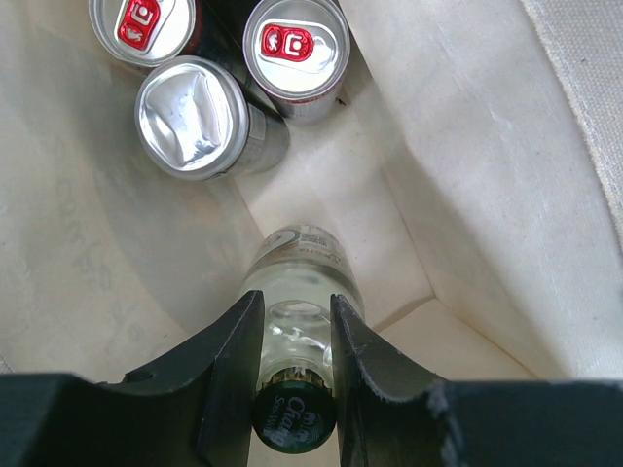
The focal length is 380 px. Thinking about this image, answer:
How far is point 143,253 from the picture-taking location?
0.187m

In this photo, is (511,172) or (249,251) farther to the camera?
(249,251)

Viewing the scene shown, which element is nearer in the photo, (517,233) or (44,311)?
(44,311)

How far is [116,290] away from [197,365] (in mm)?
96

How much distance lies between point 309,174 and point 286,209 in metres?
0.035

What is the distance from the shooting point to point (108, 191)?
0.178 m

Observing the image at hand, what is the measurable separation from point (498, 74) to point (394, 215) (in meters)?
0.213

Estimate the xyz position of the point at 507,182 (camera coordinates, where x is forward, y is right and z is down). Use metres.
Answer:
(0.137, 0.069, -0.020)

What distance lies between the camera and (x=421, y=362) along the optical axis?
0.870 ft

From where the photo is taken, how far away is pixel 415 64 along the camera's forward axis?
0.453 feet

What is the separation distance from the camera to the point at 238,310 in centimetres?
11.8

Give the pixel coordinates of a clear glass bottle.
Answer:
(297, 282)

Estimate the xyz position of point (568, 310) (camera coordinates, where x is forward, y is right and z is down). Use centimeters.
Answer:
(13.9, 9.3, 2.7)

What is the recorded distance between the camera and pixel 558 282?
138 mm

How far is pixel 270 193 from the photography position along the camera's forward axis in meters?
0.324

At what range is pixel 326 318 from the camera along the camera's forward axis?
6.16 inches

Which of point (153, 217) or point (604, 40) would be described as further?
point (153, 217)

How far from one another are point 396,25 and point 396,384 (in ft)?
0.401
